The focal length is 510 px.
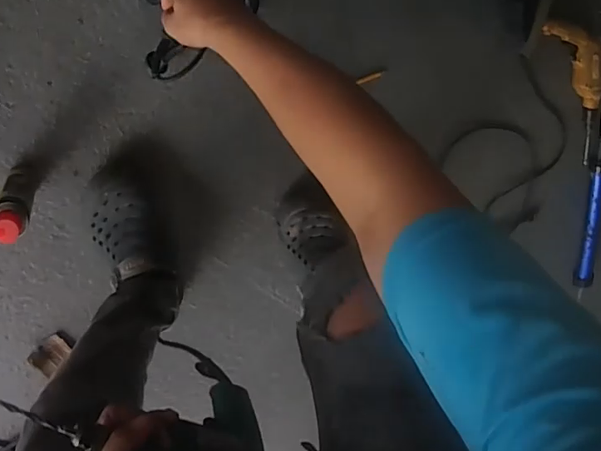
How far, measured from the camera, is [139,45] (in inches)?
26.39

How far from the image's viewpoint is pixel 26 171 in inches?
26.75

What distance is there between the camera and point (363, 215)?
318mm

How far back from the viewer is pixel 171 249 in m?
0.827

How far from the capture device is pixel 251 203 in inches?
33.57

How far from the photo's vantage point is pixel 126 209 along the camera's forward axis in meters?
0.718

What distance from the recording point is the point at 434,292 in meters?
0.256

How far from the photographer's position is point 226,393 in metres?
0.548

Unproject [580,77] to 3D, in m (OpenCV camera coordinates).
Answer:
(0.657, -0.323, 1.019)

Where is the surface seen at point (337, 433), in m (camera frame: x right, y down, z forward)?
(0.040, 0.210, 0.485)

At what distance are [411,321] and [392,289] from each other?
0.075ft

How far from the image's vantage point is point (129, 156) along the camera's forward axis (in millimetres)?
736

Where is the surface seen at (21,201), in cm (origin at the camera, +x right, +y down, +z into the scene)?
(-35.1, -2.4, 57.5)
